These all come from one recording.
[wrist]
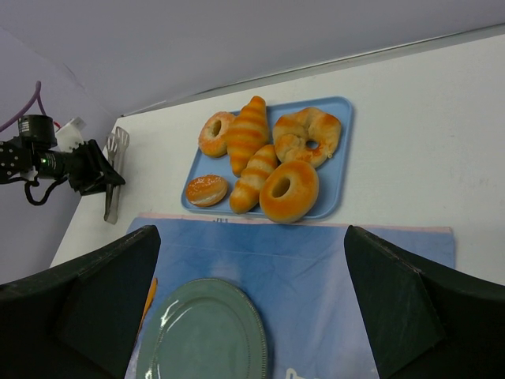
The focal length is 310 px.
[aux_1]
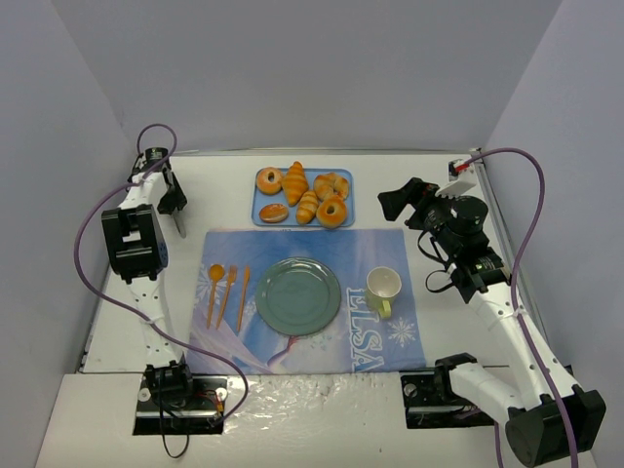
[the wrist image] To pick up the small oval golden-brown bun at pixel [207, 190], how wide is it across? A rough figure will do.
76 mm

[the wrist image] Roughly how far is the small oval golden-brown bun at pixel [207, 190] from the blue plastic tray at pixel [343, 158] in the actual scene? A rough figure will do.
231 mm

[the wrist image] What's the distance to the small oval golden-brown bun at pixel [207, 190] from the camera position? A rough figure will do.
537 mm

